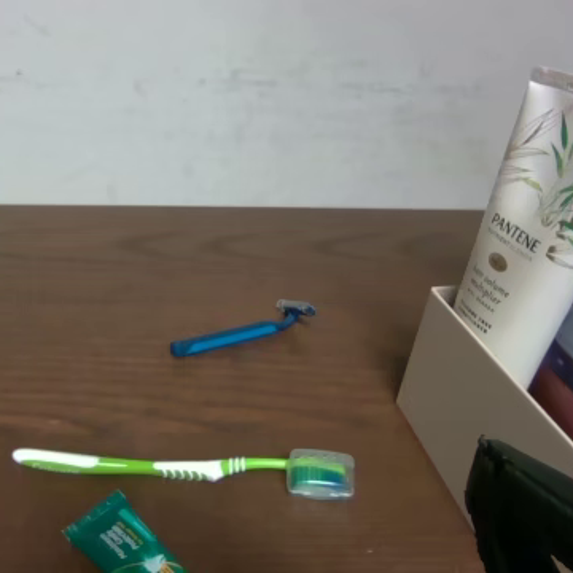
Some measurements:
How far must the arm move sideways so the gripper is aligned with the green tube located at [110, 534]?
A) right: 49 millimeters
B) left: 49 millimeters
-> B) left: 49 millimeters
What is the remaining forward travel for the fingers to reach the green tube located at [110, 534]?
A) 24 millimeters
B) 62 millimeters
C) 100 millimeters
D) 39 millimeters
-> C) 100 millimeters
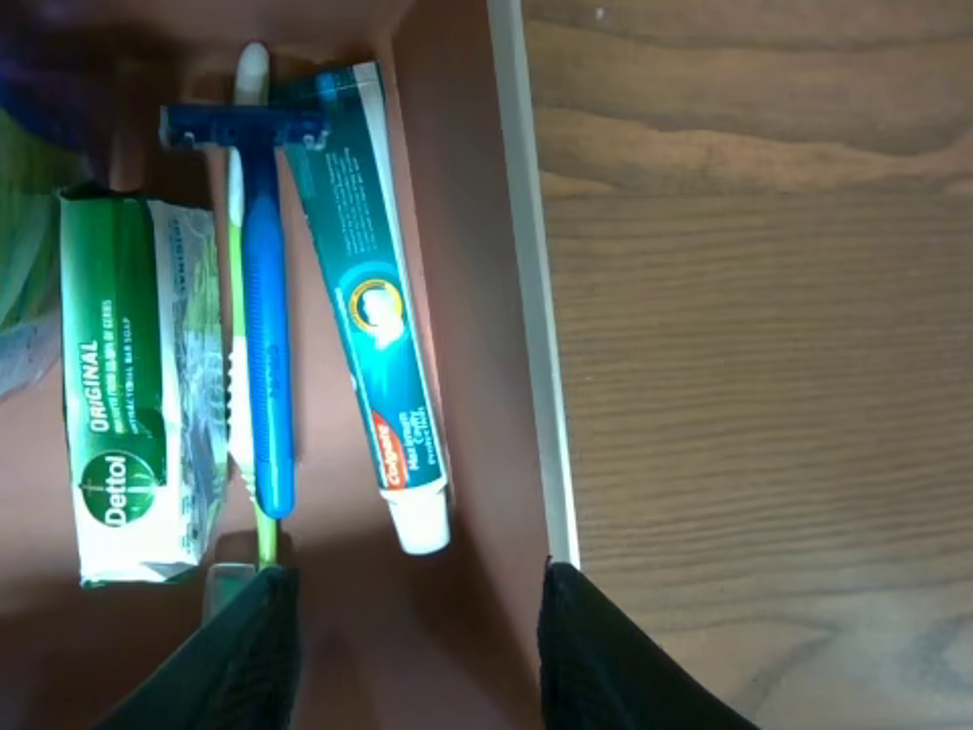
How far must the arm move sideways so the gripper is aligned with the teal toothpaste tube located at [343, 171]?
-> Left: 17 millimeters.
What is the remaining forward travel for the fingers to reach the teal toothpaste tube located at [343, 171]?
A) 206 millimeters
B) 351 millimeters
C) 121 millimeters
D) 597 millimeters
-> C) 121 millimeters
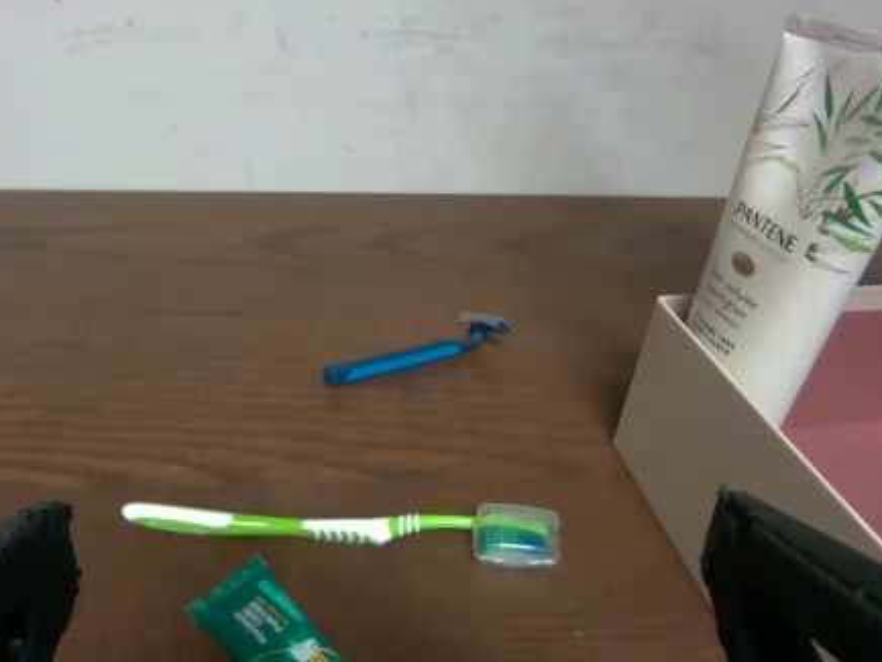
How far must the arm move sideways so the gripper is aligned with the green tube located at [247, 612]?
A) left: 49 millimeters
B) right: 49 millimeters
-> A) left: 49 millimeters
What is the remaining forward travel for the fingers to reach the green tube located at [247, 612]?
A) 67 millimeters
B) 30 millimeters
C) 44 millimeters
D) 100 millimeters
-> D) 100 millimeters
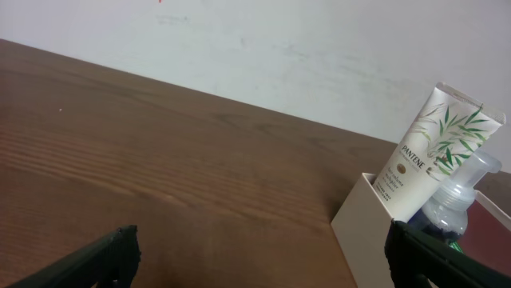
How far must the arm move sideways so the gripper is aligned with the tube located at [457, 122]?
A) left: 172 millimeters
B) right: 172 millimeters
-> B) right: 172 millimeters
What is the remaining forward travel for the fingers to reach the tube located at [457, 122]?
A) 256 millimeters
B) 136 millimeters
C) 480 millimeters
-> B) 136 millimeters
